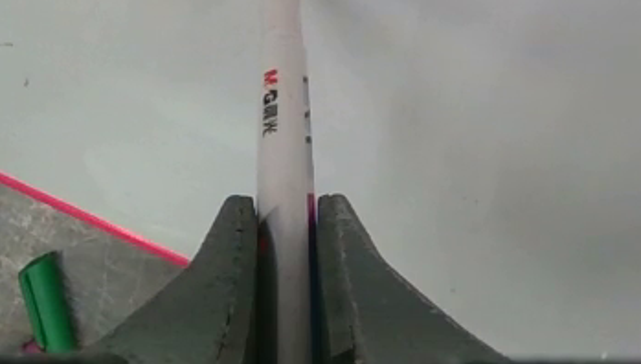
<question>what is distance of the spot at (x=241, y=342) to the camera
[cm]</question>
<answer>8.1 centimetres</answer>
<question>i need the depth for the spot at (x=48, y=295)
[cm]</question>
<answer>32.4 centimetres</answer>
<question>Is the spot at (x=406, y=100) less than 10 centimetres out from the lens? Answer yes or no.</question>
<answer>no</answer>
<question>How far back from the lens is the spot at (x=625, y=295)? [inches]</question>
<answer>9.0 inches</answer>
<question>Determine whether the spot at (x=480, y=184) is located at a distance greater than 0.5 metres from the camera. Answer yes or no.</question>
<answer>no</answer>
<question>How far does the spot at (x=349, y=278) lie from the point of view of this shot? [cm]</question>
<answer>10.1 centimetres</answer>
